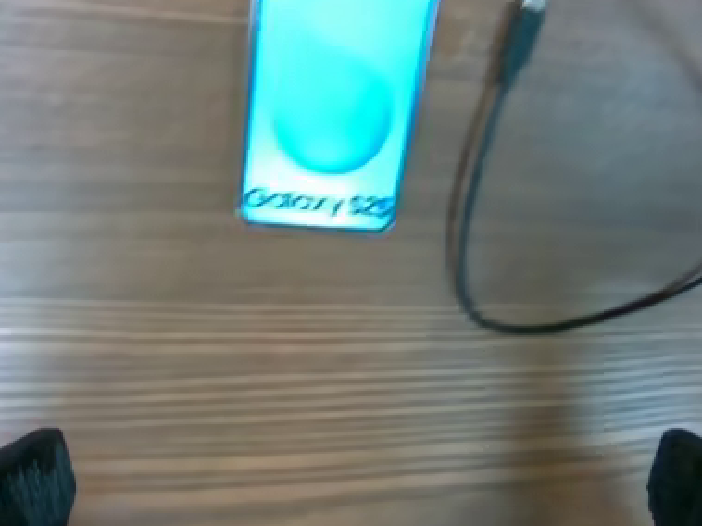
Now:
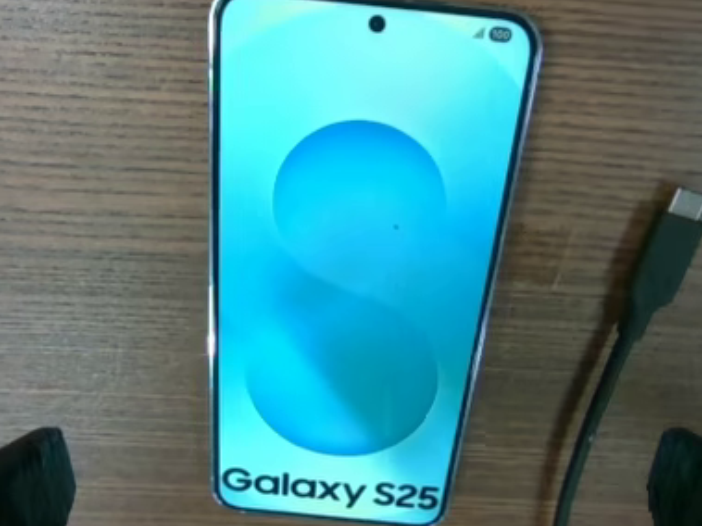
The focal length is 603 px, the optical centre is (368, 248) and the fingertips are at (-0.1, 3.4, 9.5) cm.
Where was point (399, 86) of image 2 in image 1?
out of view
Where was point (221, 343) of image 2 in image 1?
[255, 90]
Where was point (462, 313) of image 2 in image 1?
[408, 67]
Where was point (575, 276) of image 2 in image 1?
[471, 50]
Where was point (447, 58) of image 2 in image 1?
out of view
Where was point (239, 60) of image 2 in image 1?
out of view
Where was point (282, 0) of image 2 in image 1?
out of view
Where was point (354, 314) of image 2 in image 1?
[343, 69]
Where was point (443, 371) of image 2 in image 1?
[396, 110]
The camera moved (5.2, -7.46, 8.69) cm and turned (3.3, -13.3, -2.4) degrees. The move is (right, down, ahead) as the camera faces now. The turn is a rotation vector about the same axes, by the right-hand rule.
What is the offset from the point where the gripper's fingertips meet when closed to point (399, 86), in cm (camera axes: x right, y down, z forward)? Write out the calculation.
In image 1: out of view, so can't triangulate
Estimated depth ≈ 13.1 cm
Right of the camera = (x - centre x) * depth / focal length = (399 - 368) * 13.1 / 603 = 0.7 cm
Down from the camera = (y - centre y) * depth / focal length = (86 - 248) * 13.1 / 603 = -3.5 cm
Offset = (right, down, depth) - fingertips = (0.7, -3.5, 13.1) - (-0.1, 3.4, 9.5) = (0.8, -6.9, 3.6) cm
Would the fingertips close on that exact spot? no
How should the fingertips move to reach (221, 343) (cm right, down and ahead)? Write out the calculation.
In image 1: (255, 90)
Lens distortion: small
Corrected for the turn = (255, 90) rotated by (-3.3, 13.3, 2.4) degrees = (403, 127)
Shift in y = 127 - 343 = -216 px
Pixels from centre = 127 - 248 = -121 px
Depth = (focal length * move down - pixels from centre * move ahead) / shift = (603 * (-7.46) - (-121) * 8.69) / (-216) = (-4498.38 - (-1051.49)) / (-216) = -3446.89 / (-216) = 16.0 cm
Right of the camera = (x - centre x) * depth / focal length = (221 - 368) * 16.0 / 603 = -3.9 cm
Down from the camera = (y - centre y) * depth / focal length = (343 - 248) * 16.0 / 603 = 2.5 cm
Offset = (right, down, depth) - fingertips = (-3.9, 2.5, 16.0) - (-0.1, 3.4, 9.5) = (-3.8, -0.9, 6.5) cm
Would the fingertips close on that exact spot? no
